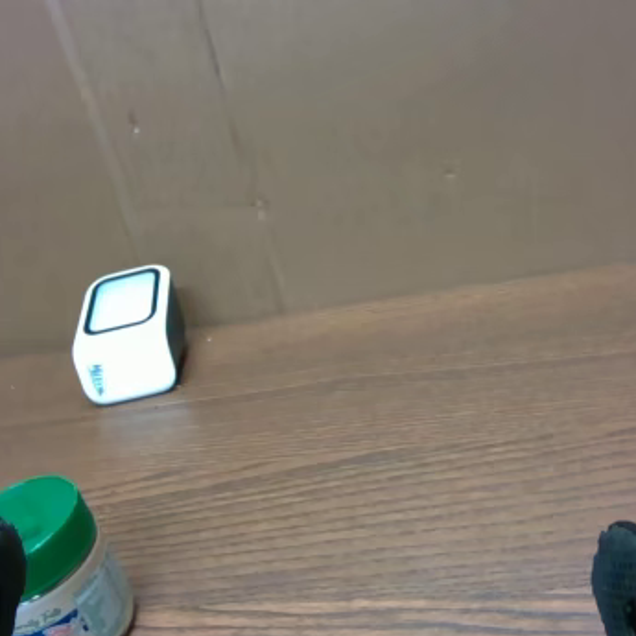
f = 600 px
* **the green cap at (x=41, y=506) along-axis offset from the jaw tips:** 0.158 meters
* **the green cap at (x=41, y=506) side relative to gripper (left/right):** left
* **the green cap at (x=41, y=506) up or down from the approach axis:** down
